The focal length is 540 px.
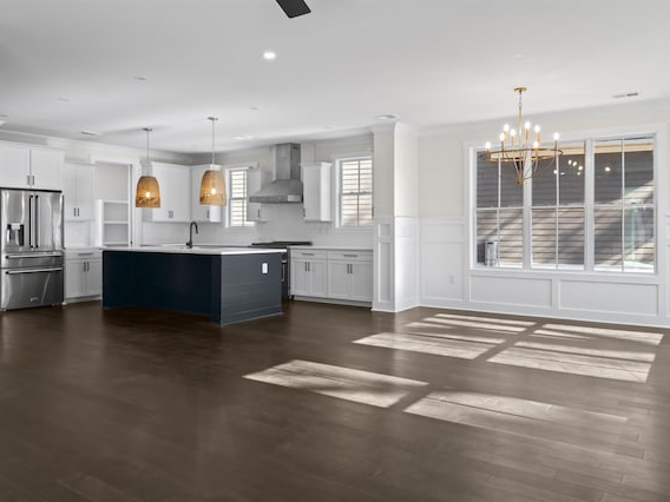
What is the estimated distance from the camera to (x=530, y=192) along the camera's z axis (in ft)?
24.0

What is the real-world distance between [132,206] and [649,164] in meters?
8.13

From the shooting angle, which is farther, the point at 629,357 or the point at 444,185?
the point at 444,185

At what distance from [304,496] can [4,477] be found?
1.39 metres

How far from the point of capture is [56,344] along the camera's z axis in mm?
5402

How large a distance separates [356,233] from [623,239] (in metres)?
3.88

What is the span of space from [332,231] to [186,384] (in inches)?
212

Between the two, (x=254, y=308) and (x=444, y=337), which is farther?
(x=254, y=308)

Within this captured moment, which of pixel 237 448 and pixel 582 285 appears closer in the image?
pixel 237 448

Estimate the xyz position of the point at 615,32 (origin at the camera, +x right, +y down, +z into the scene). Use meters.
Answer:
(2.12, -1.66, 4.08)

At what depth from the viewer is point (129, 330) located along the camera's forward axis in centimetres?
618

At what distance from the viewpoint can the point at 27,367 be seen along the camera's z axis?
14.8 feet

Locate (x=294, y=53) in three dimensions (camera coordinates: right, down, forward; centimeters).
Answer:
(-35, -168, 459)

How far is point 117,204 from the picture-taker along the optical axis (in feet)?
31.9

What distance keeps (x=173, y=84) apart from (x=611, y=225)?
216 inches

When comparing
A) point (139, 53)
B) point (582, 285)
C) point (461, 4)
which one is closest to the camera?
point (461, 4)

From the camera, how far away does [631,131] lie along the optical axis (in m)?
6.53

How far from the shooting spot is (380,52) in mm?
4574

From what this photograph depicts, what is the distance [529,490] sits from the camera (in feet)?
7.68

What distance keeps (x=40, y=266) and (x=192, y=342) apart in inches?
153

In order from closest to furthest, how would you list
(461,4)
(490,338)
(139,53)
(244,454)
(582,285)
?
(244,454) → (461,4) → (139,53) → (490,338) → (582,285)

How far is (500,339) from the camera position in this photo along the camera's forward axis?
5.68 metres

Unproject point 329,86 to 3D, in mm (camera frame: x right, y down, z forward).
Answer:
(-56, -1735, 5687)
